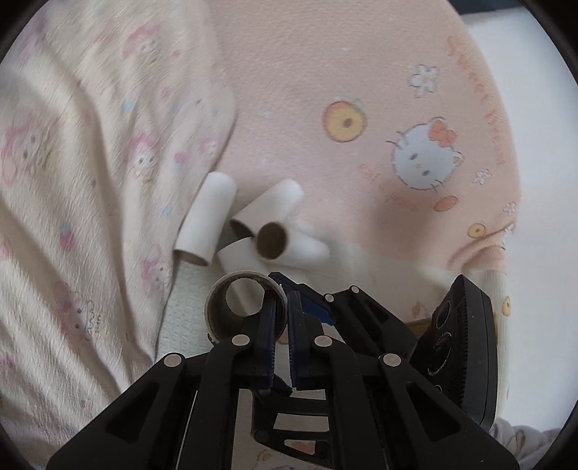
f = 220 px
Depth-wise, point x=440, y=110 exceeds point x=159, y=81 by 11.1 centimetres.
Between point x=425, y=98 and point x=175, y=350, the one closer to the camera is point x=175, y=350.
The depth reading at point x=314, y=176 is 32.2 centimetres.
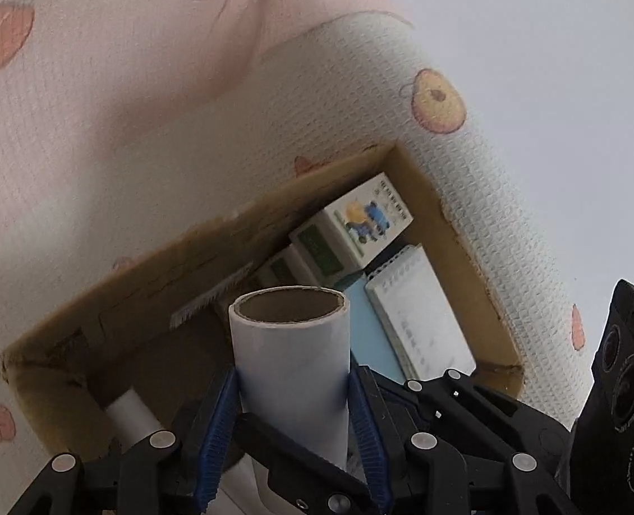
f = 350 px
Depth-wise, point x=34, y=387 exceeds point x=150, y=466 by 2.9 centimetres.
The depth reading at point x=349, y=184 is 24.5 centimetres.
